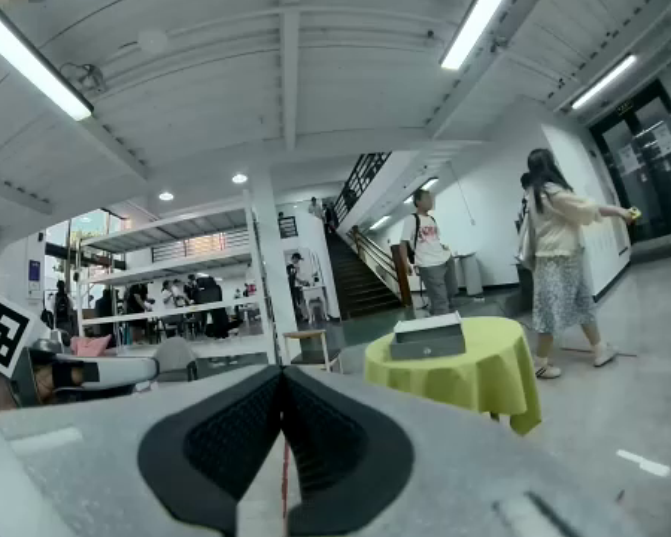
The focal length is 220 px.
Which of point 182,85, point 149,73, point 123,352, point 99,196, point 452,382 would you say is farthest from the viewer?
point 99,196

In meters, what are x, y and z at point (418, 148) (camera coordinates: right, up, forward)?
(1.236, 1.683, 3.000)

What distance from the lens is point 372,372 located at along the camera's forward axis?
2.569 ft

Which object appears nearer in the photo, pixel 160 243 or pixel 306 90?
pixel 306 90

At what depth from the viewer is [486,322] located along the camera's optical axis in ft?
2.925

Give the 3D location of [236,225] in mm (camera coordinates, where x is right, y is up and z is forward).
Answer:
(-1116, 486, 2366)

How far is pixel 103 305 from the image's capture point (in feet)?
6.487

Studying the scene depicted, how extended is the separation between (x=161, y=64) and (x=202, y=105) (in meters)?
0.571

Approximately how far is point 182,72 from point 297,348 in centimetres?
281.3

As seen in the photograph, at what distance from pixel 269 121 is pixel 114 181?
7.380 ft

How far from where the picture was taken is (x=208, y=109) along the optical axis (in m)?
1.668

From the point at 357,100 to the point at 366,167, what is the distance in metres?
3.324

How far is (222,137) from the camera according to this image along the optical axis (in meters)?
2.147

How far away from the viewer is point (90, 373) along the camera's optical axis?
0.396 ft

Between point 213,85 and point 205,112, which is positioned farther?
point 205,112

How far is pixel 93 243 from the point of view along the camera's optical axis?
1520 millimetres

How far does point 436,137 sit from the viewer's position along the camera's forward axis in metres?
2.917

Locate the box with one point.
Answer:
(425,336)
